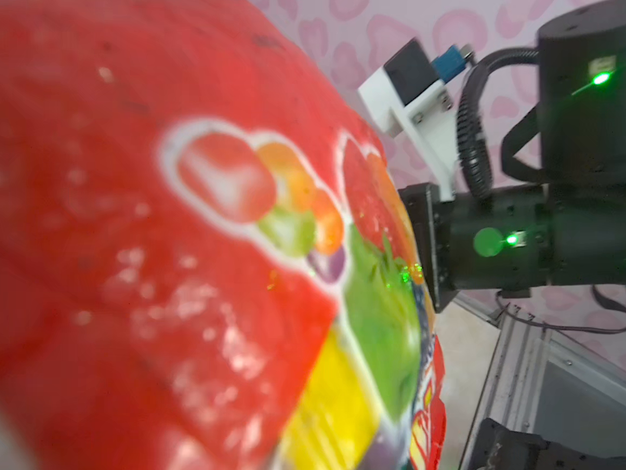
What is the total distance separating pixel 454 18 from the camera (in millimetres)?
461

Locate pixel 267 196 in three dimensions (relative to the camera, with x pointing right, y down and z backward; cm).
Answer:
(-0.7, -0.6, -6.3)

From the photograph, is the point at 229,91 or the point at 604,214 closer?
the point at 229,91

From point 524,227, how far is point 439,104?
8.7 centimetres

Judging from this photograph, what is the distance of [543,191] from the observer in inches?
6.94

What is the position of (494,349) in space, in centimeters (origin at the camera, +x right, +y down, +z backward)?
(31.9, 18.8, -58.1)

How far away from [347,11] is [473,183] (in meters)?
0.445

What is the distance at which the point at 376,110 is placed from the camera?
9.01 inches

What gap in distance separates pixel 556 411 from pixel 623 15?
23.48 inches

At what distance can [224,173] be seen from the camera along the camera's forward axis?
6.0 cm

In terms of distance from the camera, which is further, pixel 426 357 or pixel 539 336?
pixel 539 336

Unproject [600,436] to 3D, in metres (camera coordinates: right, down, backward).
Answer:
(0.465, 0.304, -0.493)

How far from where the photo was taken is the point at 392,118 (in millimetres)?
228

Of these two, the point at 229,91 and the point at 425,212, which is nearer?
the point at 229,91

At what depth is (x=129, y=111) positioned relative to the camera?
5.6 centimetres

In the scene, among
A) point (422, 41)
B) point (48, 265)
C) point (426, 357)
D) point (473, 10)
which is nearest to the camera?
point (48, 265)

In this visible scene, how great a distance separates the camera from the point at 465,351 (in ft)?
1.891

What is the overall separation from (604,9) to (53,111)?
18.5 centimetres

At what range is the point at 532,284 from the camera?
7.12 inches

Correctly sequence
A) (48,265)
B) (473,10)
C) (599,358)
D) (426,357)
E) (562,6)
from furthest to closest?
(599,358) > (473,10) > (562,6) > (426,357) > (48,265)

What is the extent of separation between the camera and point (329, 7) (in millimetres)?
555

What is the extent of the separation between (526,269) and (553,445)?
0.931 feet

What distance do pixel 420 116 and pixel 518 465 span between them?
356mm
